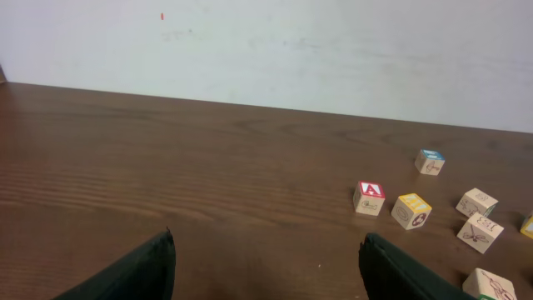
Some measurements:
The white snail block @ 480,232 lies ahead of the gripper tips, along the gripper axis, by 16.6 centimeters.
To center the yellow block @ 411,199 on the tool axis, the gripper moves 18.1 centimeters to the right and 13.2 centimeters down.
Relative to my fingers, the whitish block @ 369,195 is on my right.
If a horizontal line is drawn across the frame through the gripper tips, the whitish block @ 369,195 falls above it.
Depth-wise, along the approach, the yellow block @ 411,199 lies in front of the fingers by 20.7 centimeters.
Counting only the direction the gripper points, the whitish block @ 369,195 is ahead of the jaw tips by 20.8 centimeters.
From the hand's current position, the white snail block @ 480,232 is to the right.
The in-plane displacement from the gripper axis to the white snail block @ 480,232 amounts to 24.5 centimeters to the right and 14.8 centimeters down.
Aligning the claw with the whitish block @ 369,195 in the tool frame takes 12.6 centimeters to the right and 12.6 centimeters down.
